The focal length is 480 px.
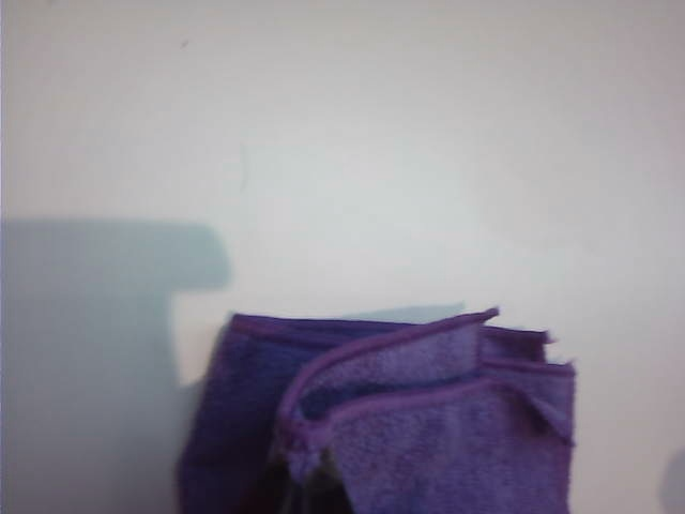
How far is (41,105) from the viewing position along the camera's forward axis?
0.565 ft

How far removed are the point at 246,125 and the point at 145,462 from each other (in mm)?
127

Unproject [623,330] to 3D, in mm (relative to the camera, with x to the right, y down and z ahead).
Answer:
(130, 34, 234)

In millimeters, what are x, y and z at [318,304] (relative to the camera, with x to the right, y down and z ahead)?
(-13, 18, 189)

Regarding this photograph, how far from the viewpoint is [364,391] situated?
0.172 meters

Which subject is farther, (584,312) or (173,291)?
(584,312)

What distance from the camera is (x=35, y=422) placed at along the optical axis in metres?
0.151

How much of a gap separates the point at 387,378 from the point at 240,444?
5.5 centimetres

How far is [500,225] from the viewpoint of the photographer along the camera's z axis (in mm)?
225

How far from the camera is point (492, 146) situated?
23.4 centimetres

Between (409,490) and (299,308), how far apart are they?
0.248 ft

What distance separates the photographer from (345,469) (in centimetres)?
16.4

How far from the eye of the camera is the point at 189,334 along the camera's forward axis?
17.1cm

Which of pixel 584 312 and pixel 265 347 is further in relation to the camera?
pixel 584 312

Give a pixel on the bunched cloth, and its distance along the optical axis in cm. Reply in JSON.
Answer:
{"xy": [428, 427], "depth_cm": 17.7}

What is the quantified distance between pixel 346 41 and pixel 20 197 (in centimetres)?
14.5

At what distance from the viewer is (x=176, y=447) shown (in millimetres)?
162
